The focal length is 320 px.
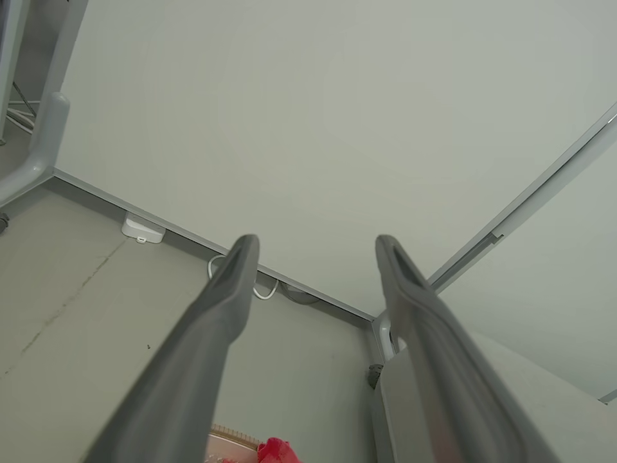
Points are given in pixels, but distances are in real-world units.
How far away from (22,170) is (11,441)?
49.2 centimetres

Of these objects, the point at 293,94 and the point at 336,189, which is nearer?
the point at 293,94

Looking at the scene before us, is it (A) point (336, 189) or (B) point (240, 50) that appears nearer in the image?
(B) point (240, 50)

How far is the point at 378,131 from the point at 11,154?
34.47 inches

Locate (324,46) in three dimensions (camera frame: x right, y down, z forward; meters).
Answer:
(0.031, -0.346, 0.572)

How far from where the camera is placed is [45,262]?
2.046 ft

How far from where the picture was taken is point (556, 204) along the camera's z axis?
75.1 cm

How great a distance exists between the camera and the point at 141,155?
0.69 m

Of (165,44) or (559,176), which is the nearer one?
(165,44)

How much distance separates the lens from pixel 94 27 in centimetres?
55.6

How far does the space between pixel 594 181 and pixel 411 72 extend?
55.5 centimetres

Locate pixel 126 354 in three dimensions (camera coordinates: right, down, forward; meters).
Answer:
(-0.326, 0.221, 0.585)

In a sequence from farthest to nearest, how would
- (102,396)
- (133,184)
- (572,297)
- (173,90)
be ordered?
(572,297)
(133,184)
(173,90)
(102,396)

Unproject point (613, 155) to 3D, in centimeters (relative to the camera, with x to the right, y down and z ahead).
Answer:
(72.8, -18.0, 67.7)

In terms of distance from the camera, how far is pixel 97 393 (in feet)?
1.70

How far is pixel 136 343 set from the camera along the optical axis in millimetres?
610

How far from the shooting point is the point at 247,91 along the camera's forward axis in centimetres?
61.6

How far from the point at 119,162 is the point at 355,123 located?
1.693ft

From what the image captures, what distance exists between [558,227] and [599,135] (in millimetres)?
250

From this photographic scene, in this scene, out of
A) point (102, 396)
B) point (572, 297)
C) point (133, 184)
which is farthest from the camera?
point (572, 297)

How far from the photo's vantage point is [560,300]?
94.1 cm

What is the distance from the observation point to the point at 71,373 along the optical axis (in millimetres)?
518

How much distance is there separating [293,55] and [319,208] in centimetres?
33.2
